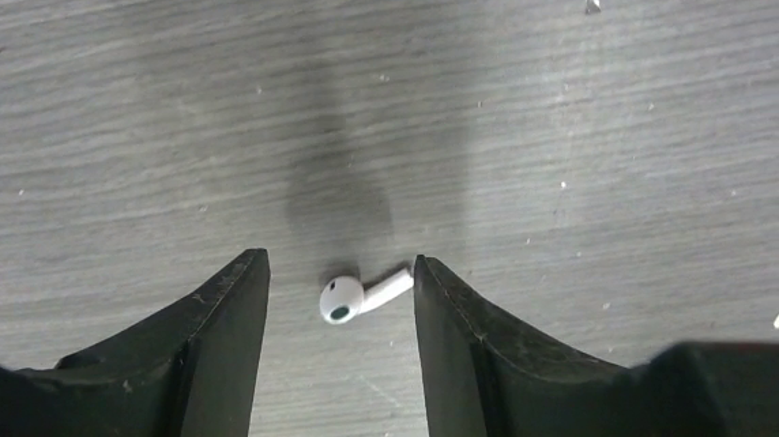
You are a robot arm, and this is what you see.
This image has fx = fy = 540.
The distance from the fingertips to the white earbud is 3.2 cm.
